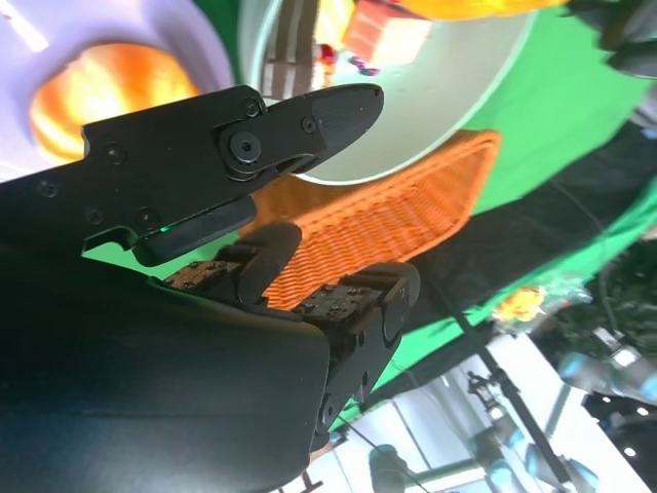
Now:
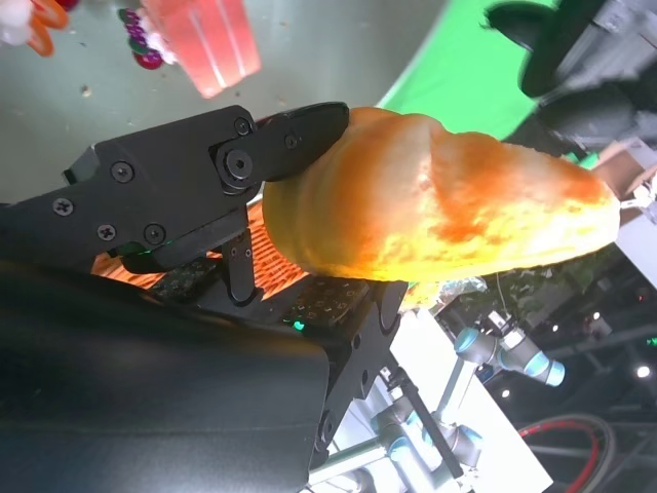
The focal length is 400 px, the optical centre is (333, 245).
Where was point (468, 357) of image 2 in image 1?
[575, 383]
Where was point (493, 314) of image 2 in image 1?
[601, 331]
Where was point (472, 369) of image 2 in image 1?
[581, 398]
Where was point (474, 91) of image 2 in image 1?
[562, 98]
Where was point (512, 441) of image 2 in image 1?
[637, 489]
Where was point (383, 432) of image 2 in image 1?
[481, 453]
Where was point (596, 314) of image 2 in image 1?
out of view
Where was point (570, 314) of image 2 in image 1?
out of view
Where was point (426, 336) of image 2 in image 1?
[527, 363]
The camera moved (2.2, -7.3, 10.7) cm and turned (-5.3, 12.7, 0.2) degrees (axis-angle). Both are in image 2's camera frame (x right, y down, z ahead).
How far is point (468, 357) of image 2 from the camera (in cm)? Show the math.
In image 1: (575, 383)
Lens distortion: small
With the camera's turn undone = (575, 383) rotated by (5.3, -12.7, -0.2) degrees = (463, 331)
Parallax in y = 331 − 357 = -26 px
Pixels from centre = 331 − 245 = 86 px
Depth = (focal length × move down − pixels from centre × move ahead) ÷ parallax = (400 × (-7.3) − 86 × 10.7) ÷ (-26) = (-2920 − 920.2) ÷ (-26) = -3840.2 ÷ (-26) = 147.7 cm
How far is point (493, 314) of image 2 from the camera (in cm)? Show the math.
In image 1: (601, 331)
Lens distortion: small
With the camera's turn undone = (601, 331) rotated by (5.3, -12.7, -0.2) degrees = (485, 285)
Parallax in y = 285 − 314 = -29 px
Pixels from centre = 285 − 245 = 40 px
Depth = (focal length × move down − pixels from centre × move ahead) ÷ parallax = (400 × (-7.3) − 40 × 10.7) ÷ (-29) = (-2920 − 428) ÷ (-29) = -3348 ÷ (-29) = 115.4 cm
